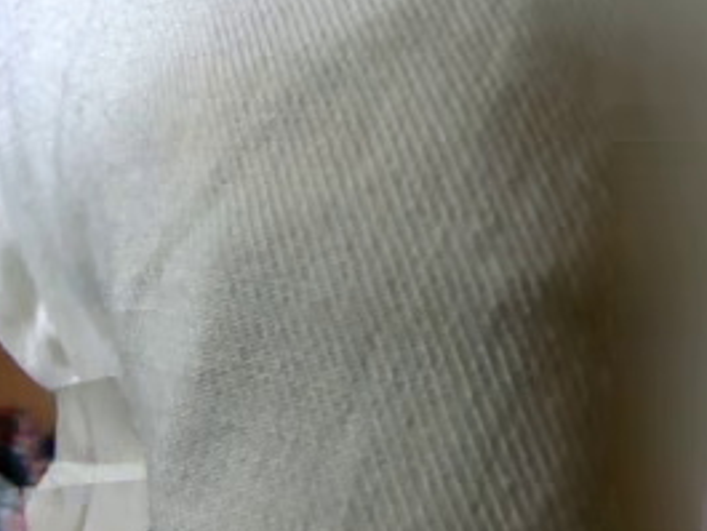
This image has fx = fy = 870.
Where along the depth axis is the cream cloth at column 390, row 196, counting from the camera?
66mm
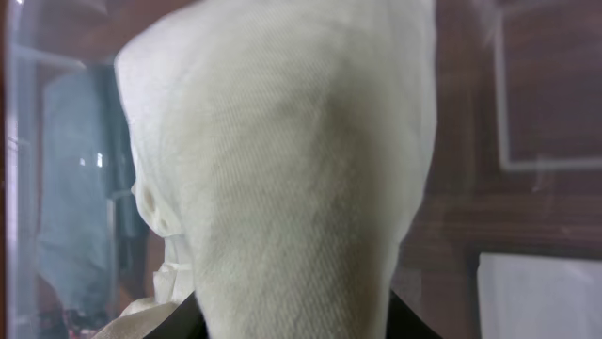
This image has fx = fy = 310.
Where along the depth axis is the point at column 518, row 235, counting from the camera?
142mm
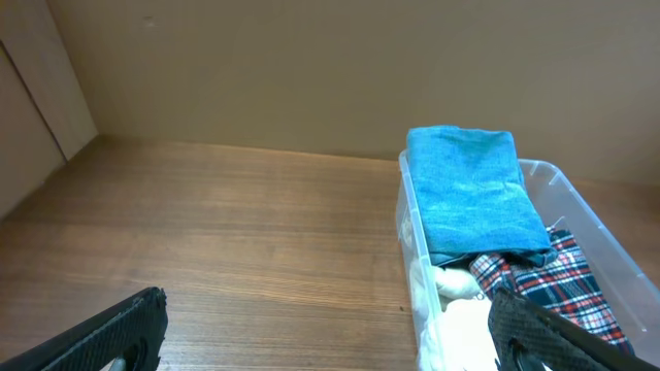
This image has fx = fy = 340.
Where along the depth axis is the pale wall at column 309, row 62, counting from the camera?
637mm
